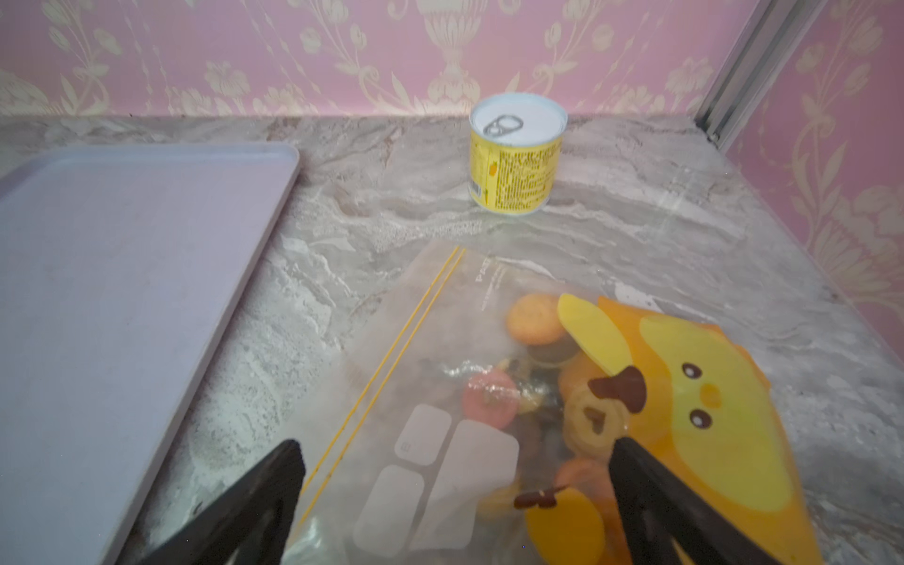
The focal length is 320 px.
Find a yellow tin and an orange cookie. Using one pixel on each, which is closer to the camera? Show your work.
Yellow tin: at (519, 122), depth ≈ 24.0 cm
Orange cookie: at (535, 326), depth ≈ 18.5 cm
Depths: 18.5 < 24.0
Closer to the camera: orange cookie
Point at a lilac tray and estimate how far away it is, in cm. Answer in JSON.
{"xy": [136, 228], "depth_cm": 26.3}
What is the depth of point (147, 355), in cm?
19.5
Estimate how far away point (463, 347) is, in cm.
19.7
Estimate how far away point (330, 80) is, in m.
0.39
